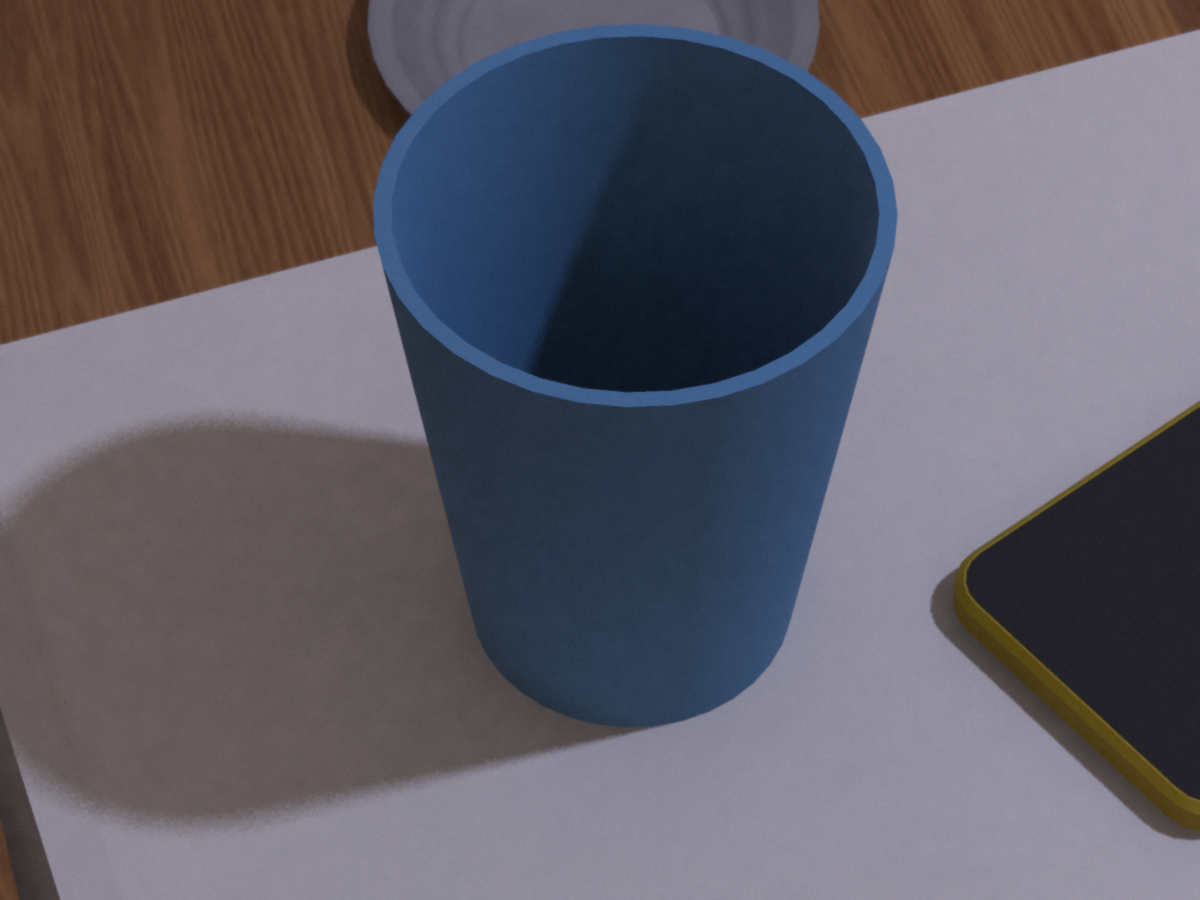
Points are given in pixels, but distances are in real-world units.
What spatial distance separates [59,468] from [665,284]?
0.127 metres

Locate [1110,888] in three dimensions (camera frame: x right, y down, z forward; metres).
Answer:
(0.090, 0.077, 0.631)

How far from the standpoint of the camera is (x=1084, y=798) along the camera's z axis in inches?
25.33

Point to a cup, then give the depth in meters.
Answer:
(634, 281), 0.654 meters

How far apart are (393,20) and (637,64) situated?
2.741ft

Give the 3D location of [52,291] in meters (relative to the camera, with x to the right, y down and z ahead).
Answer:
(-0.209, -0.061, 1.373)

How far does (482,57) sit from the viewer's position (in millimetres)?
1448

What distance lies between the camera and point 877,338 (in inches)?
28.07

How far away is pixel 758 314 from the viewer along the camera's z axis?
648mm

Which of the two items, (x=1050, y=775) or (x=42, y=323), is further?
(x=42, y=323)

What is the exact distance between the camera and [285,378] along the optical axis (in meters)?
0.706

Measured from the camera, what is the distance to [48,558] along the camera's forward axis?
26.69 inches

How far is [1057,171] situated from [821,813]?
6.61 inches

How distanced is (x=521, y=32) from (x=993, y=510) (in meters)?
0.800

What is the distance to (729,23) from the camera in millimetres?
1458

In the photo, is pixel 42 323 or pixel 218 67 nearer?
pixel 42 323

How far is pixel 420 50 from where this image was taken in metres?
1.439
